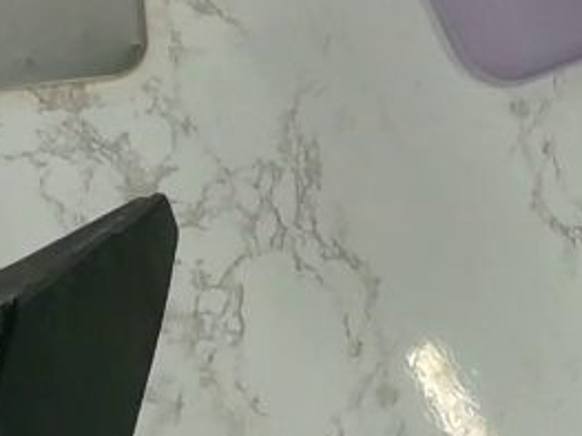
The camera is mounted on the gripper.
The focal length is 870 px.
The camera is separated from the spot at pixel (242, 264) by 505 mm.
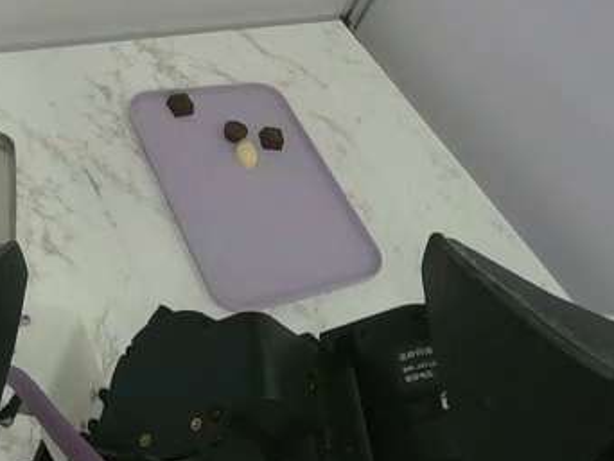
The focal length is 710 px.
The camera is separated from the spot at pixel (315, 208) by 837 mm.
